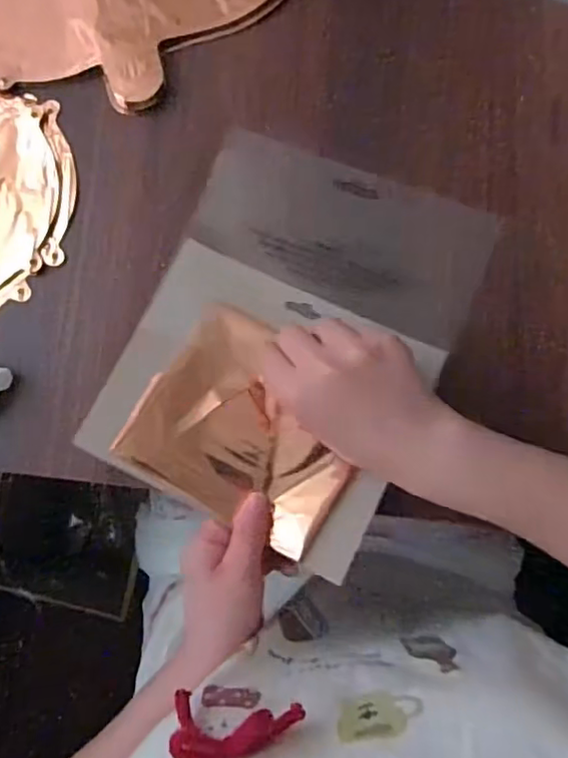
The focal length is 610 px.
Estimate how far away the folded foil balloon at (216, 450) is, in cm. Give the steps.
Opposite edges: (155, 374), (344, 488)
True size ≈ 14.4 cm
Size in the image = √((344 - 155)² + (488 - 374)²) = 221 px
Distance from the camera = focal length × true size / size in the image = 610 × 14.4 / 221 = 39.7 cm
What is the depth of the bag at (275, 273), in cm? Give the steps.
Opposite edges: (365, 170), (195, 508)
True size ≈ 25.3 cm
Size in the image = √((365 - 195)² + (508 - 170)²) = 378 px
Distance from the camera = focal length × true size / size in the image = 610 × 25.3 / 378 = 40.8 cm
